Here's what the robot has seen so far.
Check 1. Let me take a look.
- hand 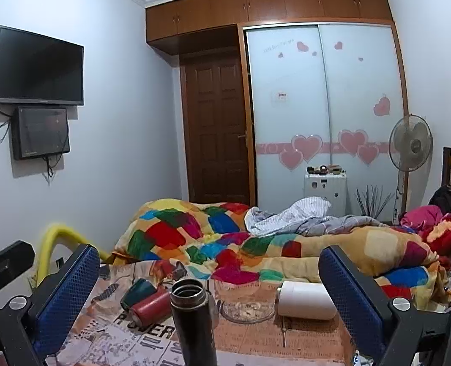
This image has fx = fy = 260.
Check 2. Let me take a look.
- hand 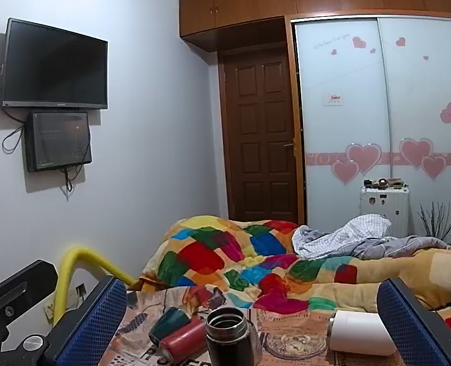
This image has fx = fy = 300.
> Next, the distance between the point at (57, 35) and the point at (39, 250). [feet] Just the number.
3.6
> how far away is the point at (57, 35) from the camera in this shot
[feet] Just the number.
4.1
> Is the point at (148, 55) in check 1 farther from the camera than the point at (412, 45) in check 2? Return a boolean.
true
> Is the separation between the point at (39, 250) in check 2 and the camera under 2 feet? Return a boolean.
false
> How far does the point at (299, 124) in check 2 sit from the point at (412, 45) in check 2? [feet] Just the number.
3.8
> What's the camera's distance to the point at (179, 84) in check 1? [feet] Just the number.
10.1
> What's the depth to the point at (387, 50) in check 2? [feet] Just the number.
6.3
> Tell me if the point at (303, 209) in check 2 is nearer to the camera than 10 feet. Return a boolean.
true
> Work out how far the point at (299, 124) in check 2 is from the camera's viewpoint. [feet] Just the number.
7.5
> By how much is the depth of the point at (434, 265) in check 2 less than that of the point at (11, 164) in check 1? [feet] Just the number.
1.2
